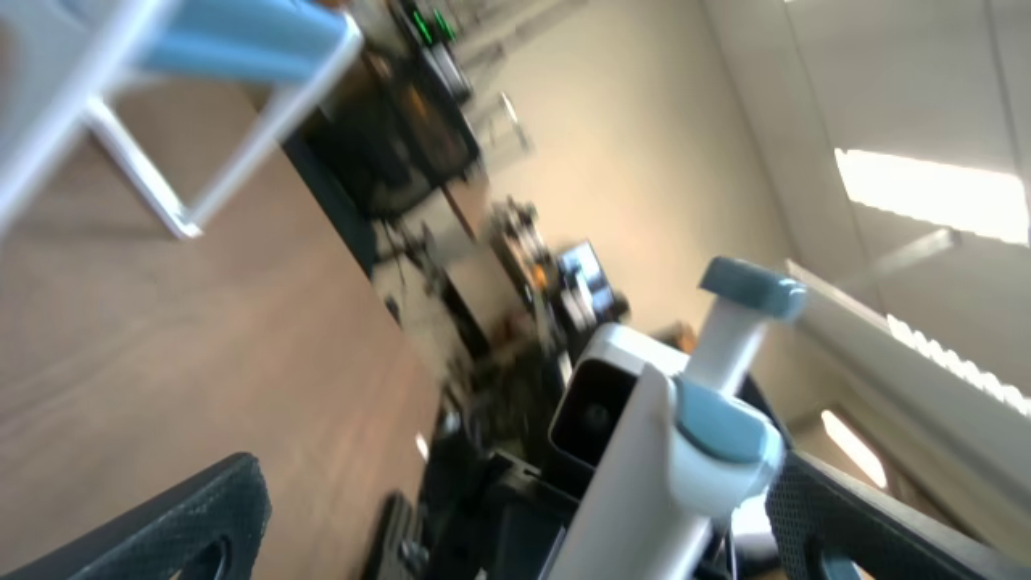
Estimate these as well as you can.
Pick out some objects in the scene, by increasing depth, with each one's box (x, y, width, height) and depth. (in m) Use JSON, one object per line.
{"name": "black office chair", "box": [308, 47, 172, 230], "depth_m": 1.878}
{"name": "ceiling light", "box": [834, 150, 195, 96], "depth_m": 2.451}
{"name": "computer monitor", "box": [557, 240, 57, 74], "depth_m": 3.680}
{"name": "ceiling light", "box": [822, 411, 66, 77], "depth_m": 3.985}

